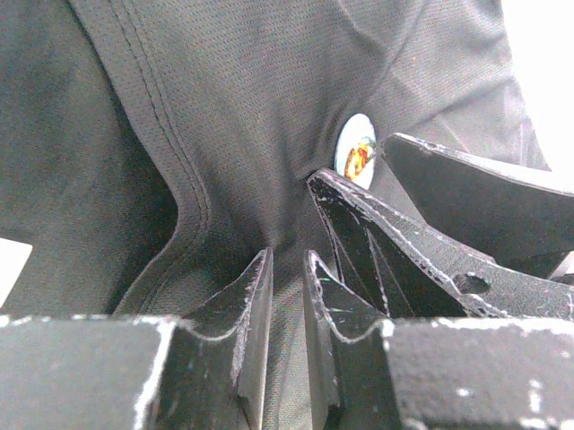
> What's the distance to point (180, 133) from the camera position, in cm? A rough figure will do. Use a full sentence.
From where the picture was taken, point (180, 133) is about 11 centimeters away.
> Work out how far point (481, 100) is from the camera's viewpoint. Report lengths in cm. A rough figure will do. Use a full sentence.
The distance from the camera to point (481, 100) comes out to 25 centimeters.
> Report the depth value at point (288, 44). Report lengths in cm. A rough figure will do. Use a full sentence.
Relative to the camera, point (288, 44) sits at a depth of 12 centimeters.
> What's the camera depth reading for point (297, 337), in cm? A rough figure will do. Use a full sentence.
The z-distance from the camera to point (297, 337) is 18 centimeters.
